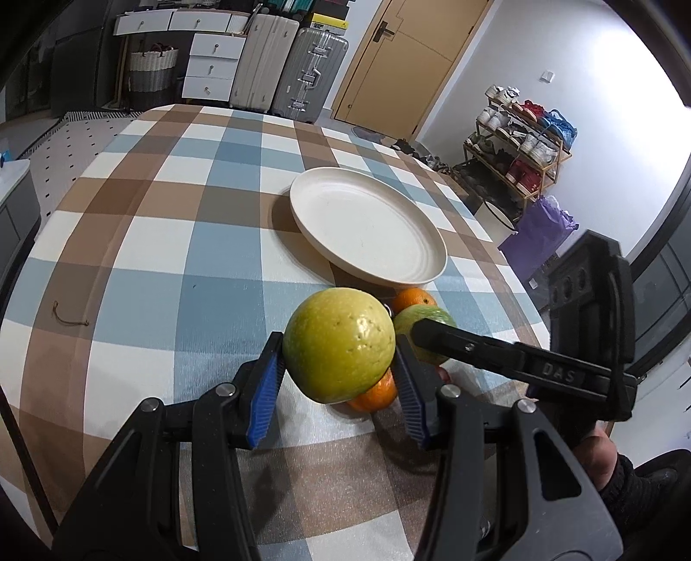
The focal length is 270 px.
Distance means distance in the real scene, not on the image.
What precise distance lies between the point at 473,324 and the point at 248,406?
1.101ft

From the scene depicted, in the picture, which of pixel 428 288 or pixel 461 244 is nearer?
pixel 428 288

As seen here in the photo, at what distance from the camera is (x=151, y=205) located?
0.808ft

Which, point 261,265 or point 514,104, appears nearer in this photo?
point 261,265

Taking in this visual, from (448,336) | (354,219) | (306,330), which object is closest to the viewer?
(306,330)

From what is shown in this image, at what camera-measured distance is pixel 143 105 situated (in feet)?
4.542

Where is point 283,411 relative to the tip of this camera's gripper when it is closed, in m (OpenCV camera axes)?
(-0.040, 0.070, 0.044)

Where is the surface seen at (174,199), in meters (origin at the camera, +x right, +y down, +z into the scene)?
(-0.196, -0.086, 0.267)

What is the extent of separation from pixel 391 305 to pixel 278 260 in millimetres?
130

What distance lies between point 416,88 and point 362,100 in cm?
66.4

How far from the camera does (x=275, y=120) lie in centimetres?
54.4

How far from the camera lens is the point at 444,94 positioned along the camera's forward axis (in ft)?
8.154

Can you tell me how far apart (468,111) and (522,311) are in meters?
2.722

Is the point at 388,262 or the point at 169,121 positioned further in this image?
the point at 169,121

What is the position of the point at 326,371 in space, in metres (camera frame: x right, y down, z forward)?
(-0.005, 0.039, 0.099)

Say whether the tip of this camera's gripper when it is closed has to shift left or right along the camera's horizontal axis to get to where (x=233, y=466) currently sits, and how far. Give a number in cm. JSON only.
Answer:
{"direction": "left", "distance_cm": 2.6}

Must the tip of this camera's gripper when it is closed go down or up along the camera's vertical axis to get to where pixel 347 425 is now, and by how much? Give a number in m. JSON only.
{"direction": "down", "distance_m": 0.087}

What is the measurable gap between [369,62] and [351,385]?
2.941 meters

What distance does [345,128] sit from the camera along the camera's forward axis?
236.7cm

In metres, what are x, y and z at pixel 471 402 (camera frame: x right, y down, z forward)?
(0.041, 0.040, 0.067)

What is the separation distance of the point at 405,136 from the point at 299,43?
6.095ft

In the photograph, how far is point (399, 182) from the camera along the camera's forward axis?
0.546 meters

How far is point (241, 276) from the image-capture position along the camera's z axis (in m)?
0.239

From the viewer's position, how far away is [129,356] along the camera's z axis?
0.482 feet

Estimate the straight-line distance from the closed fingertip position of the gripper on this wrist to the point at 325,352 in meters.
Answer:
0.031

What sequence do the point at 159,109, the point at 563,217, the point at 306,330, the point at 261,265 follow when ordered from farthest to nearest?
1. the point at 563,217
2. the point at 159,109
3. the point at 261,265
4. the point at 306,330

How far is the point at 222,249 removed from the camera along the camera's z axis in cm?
25.1
